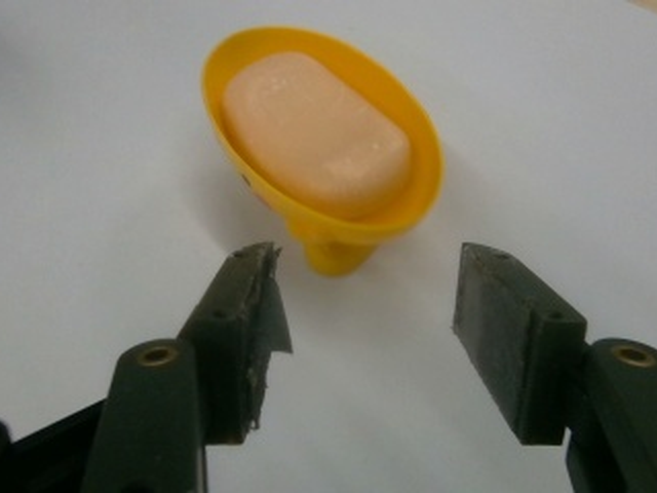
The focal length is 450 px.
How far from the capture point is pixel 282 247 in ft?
0.68

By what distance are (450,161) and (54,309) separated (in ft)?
0.66

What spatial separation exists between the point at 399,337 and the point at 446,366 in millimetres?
21

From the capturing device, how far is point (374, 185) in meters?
0.17

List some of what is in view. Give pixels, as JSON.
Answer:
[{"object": "dish", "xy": [419, 194]}]

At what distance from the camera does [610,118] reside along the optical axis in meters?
0.24

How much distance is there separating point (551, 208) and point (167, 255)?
18.3cm

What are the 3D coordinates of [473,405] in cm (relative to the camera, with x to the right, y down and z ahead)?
(5.5, 6.0, 16.9)

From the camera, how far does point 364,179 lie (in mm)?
171

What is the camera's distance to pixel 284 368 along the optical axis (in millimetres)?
179

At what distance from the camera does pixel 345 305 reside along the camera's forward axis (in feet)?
0.63

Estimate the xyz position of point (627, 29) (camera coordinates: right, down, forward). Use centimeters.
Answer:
(18.7, -13.6, 27.8)

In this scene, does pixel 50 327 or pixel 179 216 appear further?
pixel 179 216

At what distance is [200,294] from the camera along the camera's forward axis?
197 mm

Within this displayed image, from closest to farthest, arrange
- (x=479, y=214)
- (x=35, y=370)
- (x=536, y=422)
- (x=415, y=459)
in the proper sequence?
(x=536, y=422) < (x=415, y=459) < (x=35, y=370) < (x=479, y=214)

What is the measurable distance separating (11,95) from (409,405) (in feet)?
0.95

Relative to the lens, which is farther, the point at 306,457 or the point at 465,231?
the point at 465,231

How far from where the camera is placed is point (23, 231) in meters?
0.22
